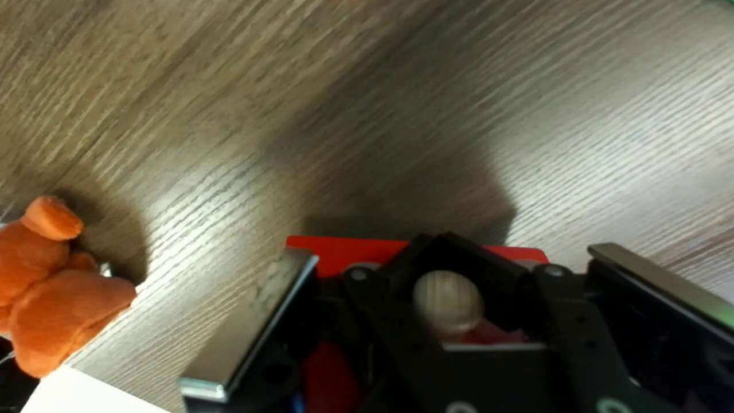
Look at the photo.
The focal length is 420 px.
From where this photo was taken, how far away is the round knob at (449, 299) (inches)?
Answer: 4.1
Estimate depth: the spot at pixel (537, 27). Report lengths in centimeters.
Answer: 14.7
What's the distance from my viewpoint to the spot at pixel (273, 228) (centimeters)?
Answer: 19.8
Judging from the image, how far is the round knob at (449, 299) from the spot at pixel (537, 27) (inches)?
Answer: 4.1
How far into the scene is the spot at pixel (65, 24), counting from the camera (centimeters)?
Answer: 14.6
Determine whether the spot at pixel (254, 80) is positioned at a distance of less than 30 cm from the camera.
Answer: Yep
